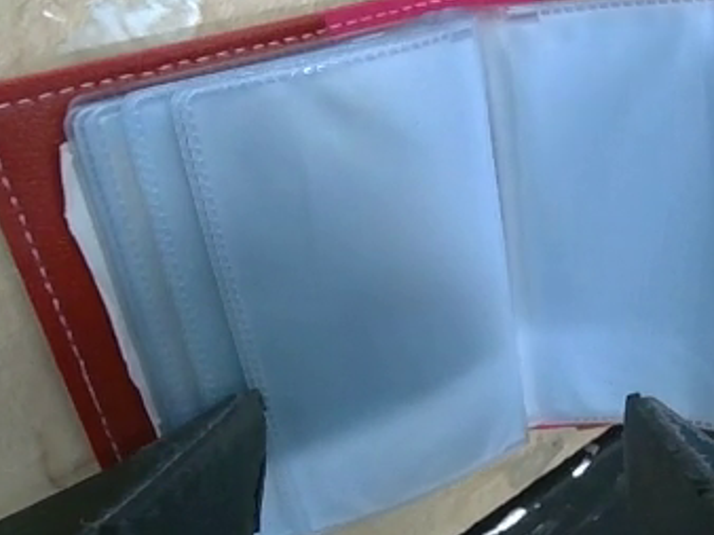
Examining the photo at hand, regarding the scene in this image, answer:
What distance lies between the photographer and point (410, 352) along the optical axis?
15.9cm

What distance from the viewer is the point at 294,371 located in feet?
0.50

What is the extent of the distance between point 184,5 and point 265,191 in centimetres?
3.2

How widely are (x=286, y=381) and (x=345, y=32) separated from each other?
0.205 feet

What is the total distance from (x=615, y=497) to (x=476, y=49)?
140 mm

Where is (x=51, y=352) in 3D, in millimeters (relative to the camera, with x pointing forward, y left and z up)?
(145, 50, -14)

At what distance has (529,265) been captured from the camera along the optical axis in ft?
0.54

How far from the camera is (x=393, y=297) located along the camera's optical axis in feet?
0.50

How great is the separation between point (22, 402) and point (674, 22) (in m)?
0.13

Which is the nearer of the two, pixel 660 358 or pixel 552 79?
pixel 552 79

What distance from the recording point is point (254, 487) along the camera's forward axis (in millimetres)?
145

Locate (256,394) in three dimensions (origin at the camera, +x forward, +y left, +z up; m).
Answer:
(0.148, 0.017, -0.022)

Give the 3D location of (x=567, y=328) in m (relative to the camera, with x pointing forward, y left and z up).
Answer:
(0.172, -0.045, -0.013)

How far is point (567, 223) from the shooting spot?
0.531ft

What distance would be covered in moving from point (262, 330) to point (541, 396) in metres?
0.07

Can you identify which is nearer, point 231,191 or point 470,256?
point 231,191

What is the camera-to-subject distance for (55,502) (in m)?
0.10

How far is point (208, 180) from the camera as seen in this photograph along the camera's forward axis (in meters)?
0.14

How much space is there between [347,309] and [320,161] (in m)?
0.03

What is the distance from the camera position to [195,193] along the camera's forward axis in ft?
0.45

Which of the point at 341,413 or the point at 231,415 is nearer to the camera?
the point at 231,415
